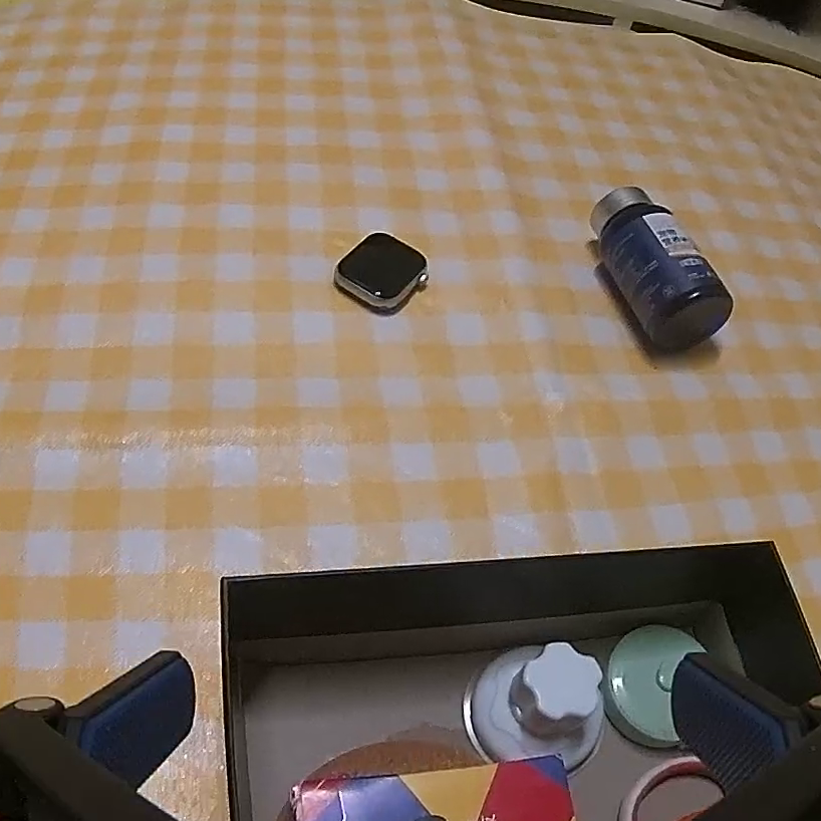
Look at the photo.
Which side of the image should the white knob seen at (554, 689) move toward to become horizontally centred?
Left
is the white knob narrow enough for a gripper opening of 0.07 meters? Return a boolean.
True
